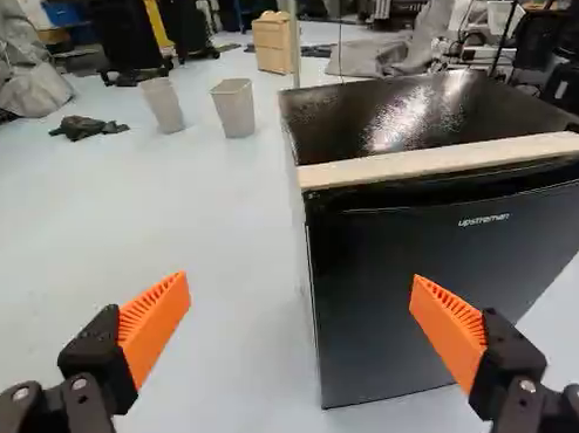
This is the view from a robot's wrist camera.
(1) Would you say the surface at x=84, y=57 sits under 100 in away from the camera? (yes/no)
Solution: no
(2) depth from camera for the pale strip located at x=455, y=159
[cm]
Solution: 36
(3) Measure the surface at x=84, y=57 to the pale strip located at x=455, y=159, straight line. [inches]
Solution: 263
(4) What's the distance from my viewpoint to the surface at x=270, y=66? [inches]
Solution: 143
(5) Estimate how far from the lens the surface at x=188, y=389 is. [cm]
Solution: 92
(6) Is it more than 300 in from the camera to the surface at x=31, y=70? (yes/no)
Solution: no
